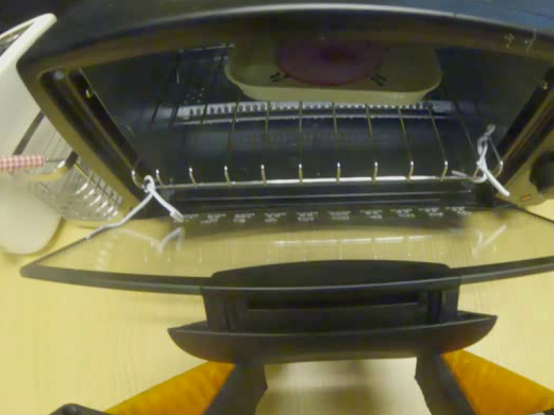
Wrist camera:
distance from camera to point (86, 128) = 6.6 in
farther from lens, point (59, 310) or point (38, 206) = Point (38, 206)
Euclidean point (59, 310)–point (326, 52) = 13.5 in
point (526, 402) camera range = 2.7 in
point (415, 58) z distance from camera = 8.9 in
